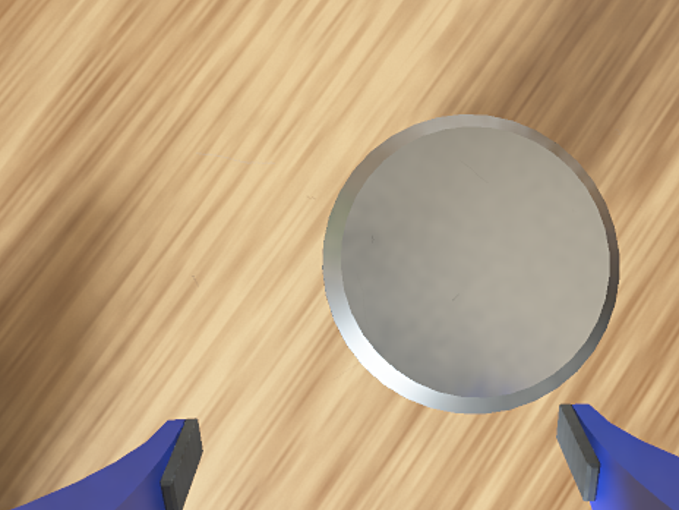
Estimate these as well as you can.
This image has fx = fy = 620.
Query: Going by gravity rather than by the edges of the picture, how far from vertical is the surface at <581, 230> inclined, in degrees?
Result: Around 90 deg.
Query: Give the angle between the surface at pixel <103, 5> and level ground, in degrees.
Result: Around 0 deg.
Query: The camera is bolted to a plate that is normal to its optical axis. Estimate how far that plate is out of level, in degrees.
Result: Around 5 deg.
